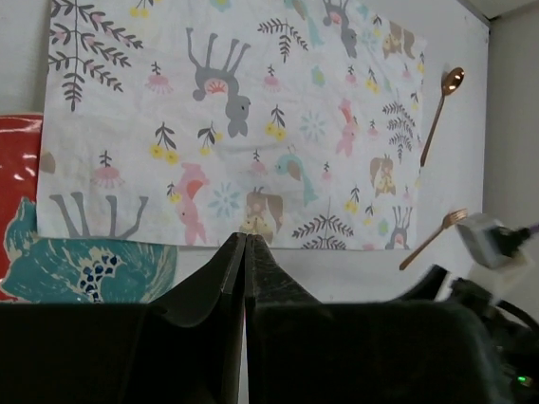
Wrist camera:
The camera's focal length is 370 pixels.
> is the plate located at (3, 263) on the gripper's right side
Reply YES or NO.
NO
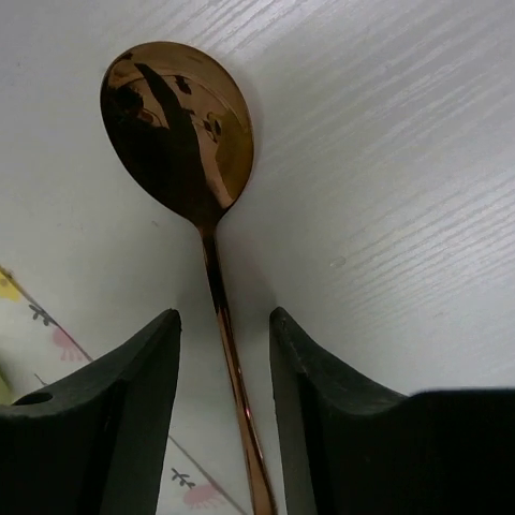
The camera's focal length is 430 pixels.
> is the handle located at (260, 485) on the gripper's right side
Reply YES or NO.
YES
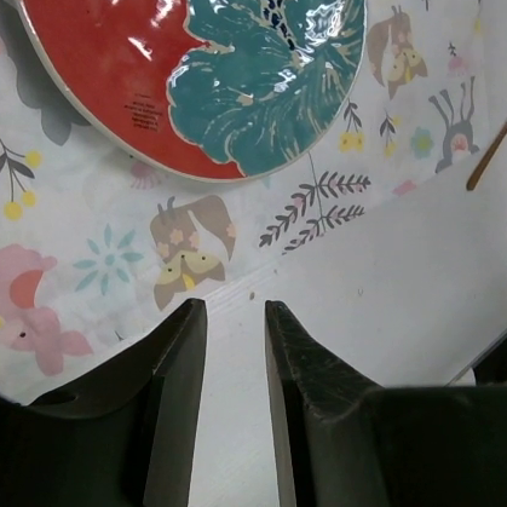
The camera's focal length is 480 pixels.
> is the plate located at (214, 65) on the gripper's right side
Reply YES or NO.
NO
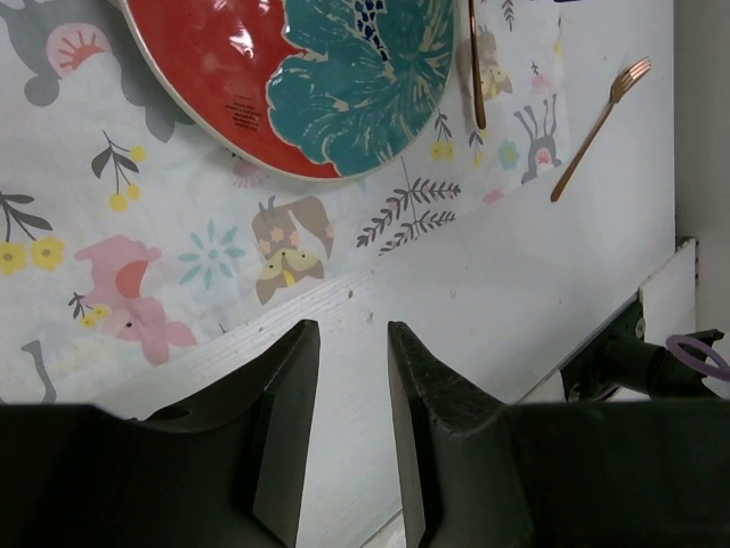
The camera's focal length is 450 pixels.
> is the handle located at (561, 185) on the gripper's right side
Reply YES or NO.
YES
